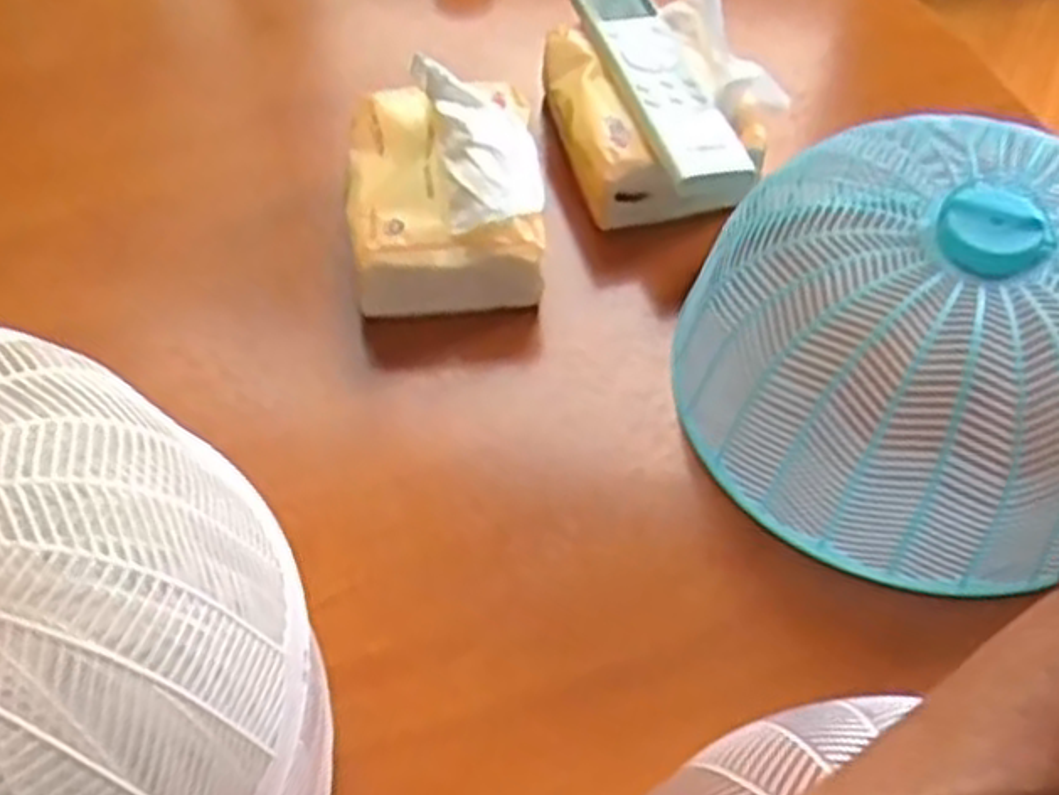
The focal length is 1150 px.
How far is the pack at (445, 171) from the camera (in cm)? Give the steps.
Opposite edges: (426, 56), (426, 317)
True span ≈ 14.0 cm
Span in pixels = 317 - 56 = 261 px
Distance from the camera = focal length × true span / span in pixels = 1150 × 14.0 / 261 = 61.7 cm
